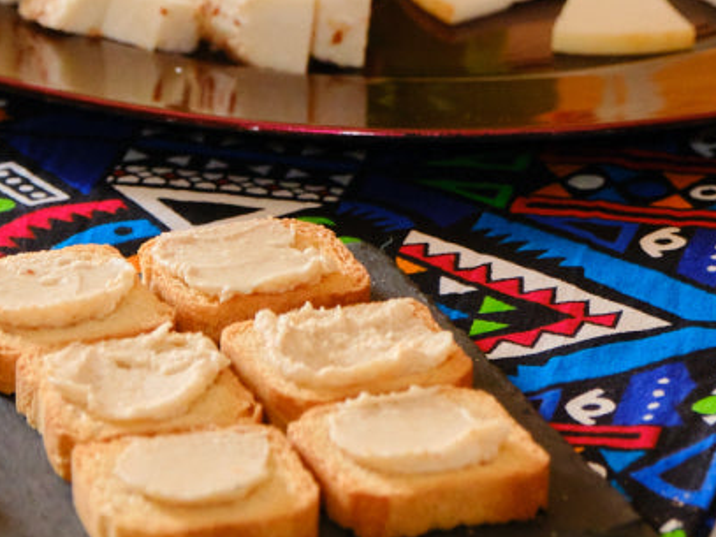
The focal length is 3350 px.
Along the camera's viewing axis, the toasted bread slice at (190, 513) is 22.8 in out.
